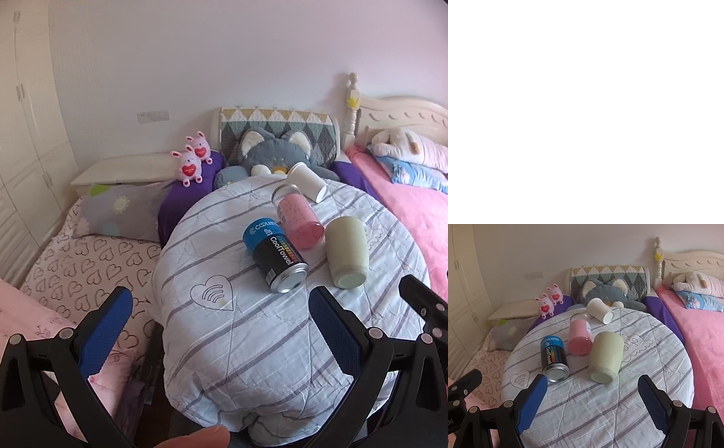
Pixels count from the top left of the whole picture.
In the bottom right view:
How far is the spot at pixel x=557, y=332 from me, looking through this camera? Roughly is fine. Don't use digits.
Answer:
Nineteen inches
So how far away from us is the round table @ x=605, y=410 in this picture? Roughly is fine. Don't use digits.
Answer:
Nine inches
Does the spot at pixel x=517, y=315 or the spot at pixel x=505, y=335 sit farther from the camera?
Answer:
The spot at pixel x=517, y=315
